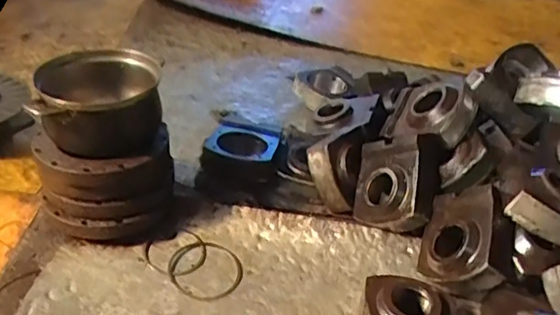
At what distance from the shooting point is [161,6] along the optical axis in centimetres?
222.4

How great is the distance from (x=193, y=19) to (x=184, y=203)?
1.14 meters

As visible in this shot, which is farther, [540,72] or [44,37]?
[44,37]

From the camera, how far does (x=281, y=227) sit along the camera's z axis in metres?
1.23

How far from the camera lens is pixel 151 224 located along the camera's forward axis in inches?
45.92

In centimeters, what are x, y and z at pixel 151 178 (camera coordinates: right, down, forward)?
(-25.3, 4.1, 114.2)

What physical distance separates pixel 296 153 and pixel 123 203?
1.479 feet

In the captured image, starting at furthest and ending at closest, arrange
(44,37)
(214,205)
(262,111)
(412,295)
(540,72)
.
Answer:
(44,37) > (262,111) > (540,72) > (214,205) > (412,295)

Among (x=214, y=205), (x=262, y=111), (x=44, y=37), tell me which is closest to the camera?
(x=214, y=205)

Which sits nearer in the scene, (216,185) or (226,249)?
(226,249)

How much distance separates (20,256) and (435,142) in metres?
0.89

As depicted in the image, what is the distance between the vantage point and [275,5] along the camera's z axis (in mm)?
2875

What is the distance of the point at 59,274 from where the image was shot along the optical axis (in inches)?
42.27

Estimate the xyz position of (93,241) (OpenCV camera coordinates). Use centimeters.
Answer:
(-36.9, 16.6, 114.8)

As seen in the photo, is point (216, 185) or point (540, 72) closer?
point (216, 185)

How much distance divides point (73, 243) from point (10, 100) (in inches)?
22.21

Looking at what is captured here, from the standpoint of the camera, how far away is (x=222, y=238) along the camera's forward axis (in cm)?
120.5

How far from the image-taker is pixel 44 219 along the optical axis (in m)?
1.20

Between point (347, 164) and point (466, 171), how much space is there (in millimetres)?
258

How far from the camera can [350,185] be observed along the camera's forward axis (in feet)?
4.31

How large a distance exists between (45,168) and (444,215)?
78.8cm

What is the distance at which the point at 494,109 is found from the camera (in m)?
1.49

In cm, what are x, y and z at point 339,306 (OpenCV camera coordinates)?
(11.3, 28.3, 110.2)
